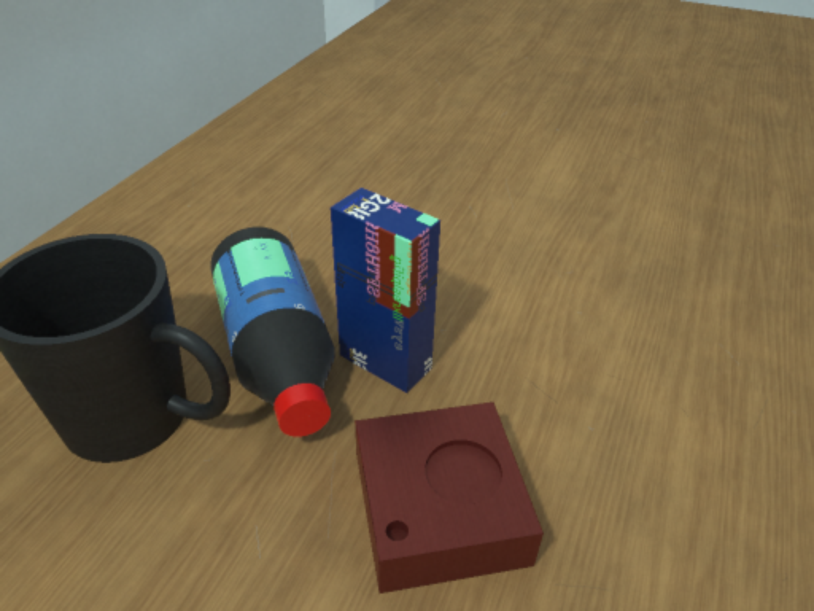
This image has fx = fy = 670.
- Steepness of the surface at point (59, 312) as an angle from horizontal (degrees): 85°
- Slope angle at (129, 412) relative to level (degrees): 85°
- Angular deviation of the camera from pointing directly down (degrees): 49°
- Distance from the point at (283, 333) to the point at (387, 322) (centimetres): 6.2 cm
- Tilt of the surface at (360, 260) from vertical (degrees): 0°
